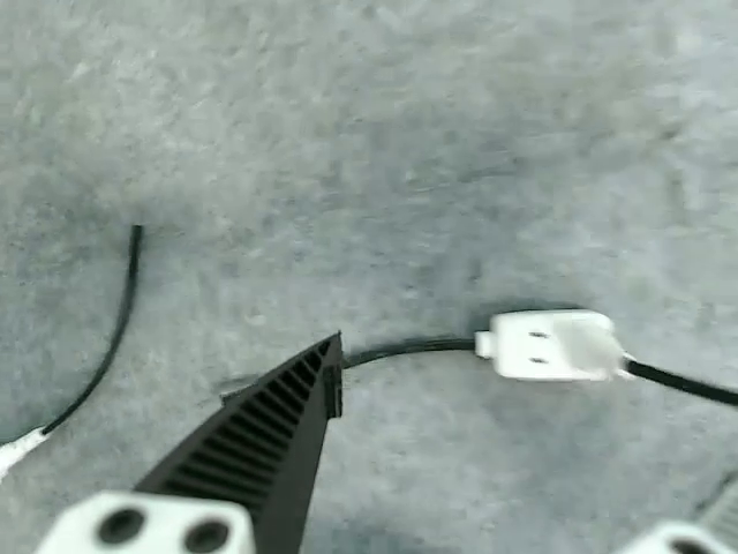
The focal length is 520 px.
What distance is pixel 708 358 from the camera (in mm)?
238

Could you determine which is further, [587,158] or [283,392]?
[587,158]

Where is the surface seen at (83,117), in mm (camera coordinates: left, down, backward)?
(149, -84, -274)

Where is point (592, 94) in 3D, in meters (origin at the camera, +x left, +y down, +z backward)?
(-0.103, -0.084, -0.241)

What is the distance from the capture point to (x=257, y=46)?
0.261 metres

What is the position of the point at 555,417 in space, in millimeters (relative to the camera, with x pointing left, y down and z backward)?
(-89, 67, -250)

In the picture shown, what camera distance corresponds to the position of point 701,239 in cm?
23.7

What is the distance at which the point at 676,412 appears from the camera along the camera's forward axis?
0.242 metres

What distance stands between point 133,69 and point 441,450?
0.248 m

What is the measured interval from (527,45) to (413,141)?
0.222 ft

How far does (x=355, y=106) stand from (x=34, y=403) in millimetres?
235

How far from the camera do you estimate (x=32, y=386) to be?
285mm

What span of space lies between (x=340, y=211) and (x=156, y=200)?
9.7 cm

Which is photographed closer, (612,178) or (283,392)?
(283,392)

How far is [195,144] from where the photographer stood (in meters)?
0.267

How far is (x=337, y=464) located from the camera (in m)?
0.262

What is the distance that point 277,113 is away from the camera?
261mm

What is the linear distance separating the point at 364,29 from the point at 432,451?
0.208 m

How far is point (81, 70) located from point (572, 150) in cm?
25.2

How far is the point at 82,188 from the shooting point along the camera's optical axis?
0.276 metres
